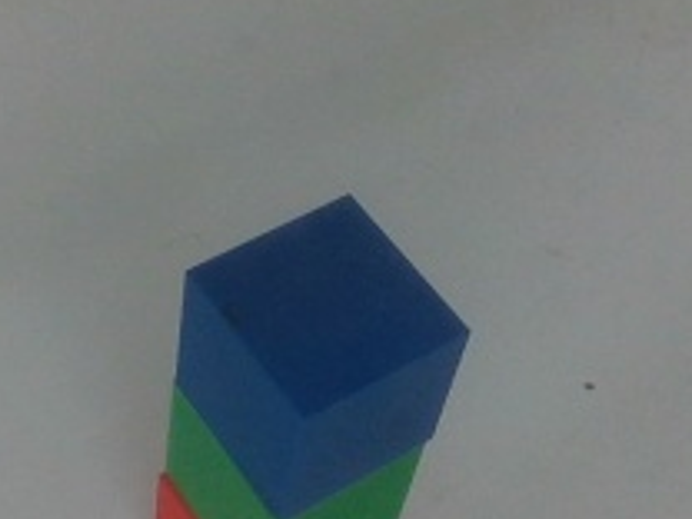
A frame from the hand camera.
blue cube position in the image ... <321, 347>
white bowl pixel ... no white bowl in view
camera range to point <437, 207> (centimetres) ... 61.4
